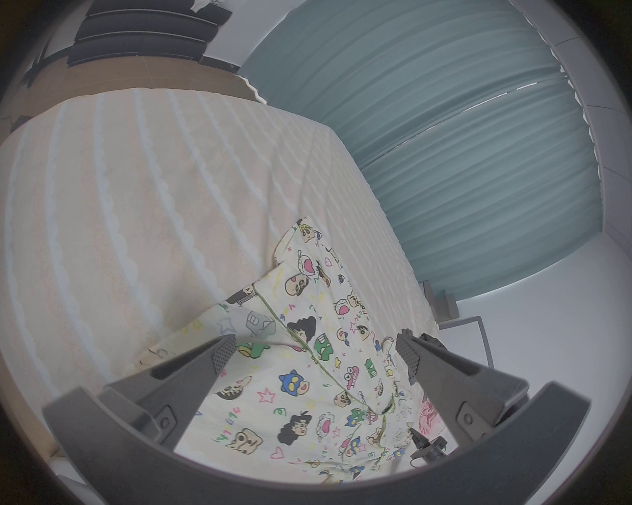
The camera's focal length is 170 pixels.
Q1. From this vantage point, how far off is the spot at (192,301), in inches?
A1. 6.3 inches

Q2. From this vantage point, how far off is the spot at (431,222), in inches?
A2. 49.5 inches

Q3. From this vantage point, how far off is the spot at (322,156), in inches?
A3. 24.7 inches

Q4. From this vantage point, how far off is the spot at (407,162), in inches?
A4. 43.9 inches

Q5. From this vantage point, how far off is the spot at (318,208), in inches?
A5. 17.6 inches

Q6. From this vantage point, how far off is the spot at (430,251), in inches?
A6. 54.4 inches

